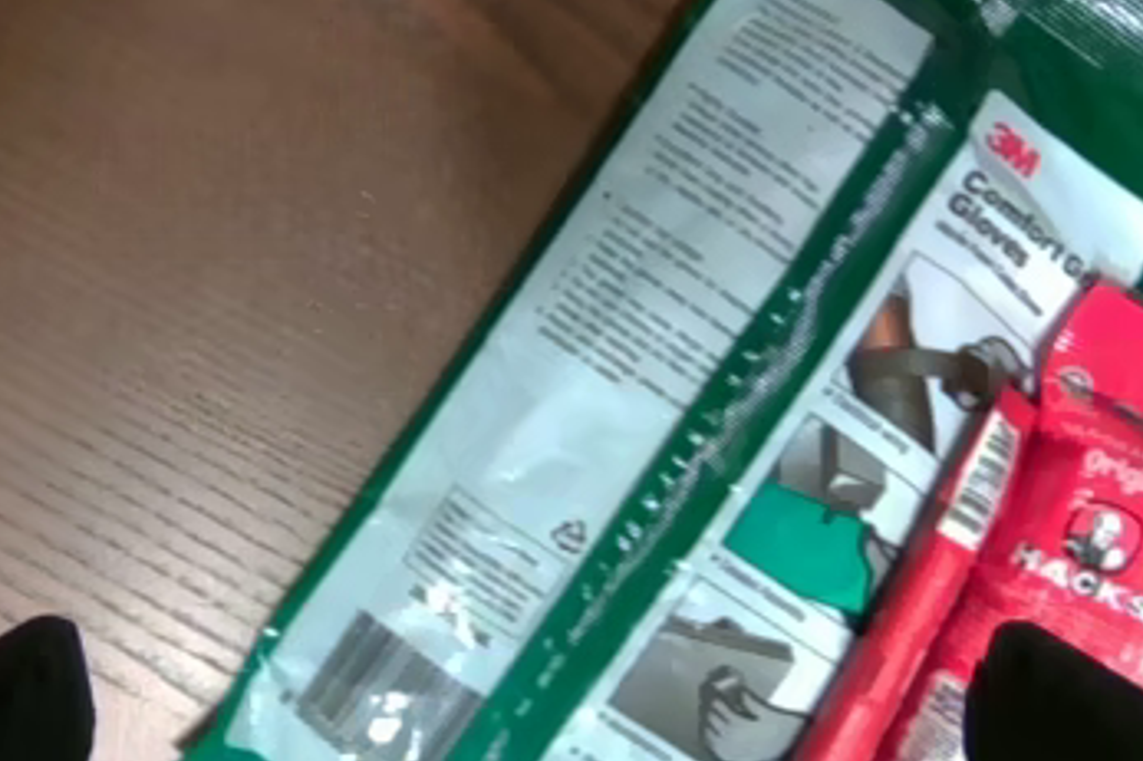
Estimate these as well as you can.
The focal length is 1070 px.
Say someone nudges the white barcode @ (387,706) straight away from the middle of the picture. Would it slide left or right?

left

Imagine wiping the image blank with a sideways stroke beginning at the left border. Does the white barcode vanish ahead of the centre point?

yes

